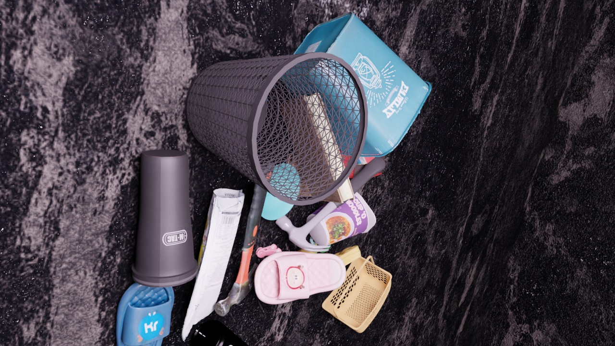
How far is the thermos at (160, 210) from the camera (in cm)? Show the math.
Opposite edges: (165, 150), (164, 287)
Physical size parallel to the image plane ≈ 22.5 cm
Apparent size = √((165 − 164)² + (287 − 150)²) = 137 px
Focal length ≈ 440 px
Depth = focal length × physical size ÷ apparent size = 440 × 22.5 ÷ 137 = 72.3 cm
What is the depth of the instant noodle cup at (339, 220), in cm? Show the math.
Opposite edges: (316, 244), (367, 203)
Physical size parallel to the image plane ≈ 15.8 cm
Apparent size = √((367 − 316)² + (244 − 203)²) = 65 px
Depth = focal length × physical size ÷ apparent size = 440 × 15.8 ÷ 65 = 107.0 cm
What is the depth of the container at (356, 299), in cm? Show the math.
Opposite edges: (371, 256), (331, 314)
Physical size parallel to the image plane ≈ 19.7 cm
Apparent size = √((371 − 331)² + (314 − 256)²) = 70 px
Depth = focal length × physical size ÷ apparent size = 440 × 19.7 ÷ 70 = 123.8 cm
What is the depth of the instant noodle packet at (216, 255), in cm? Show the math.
Opposite edges: (218, 188), (184, 340)
Physical size parallel to the image plane ≈ 29.7 cm
Apparent size = √((218 − 184)² + (340 − 188)²) = 156 px
Depth = focal length × physical size ÷ apparent size = 440 × 29.7 ÷ 156 = 83.8 cm
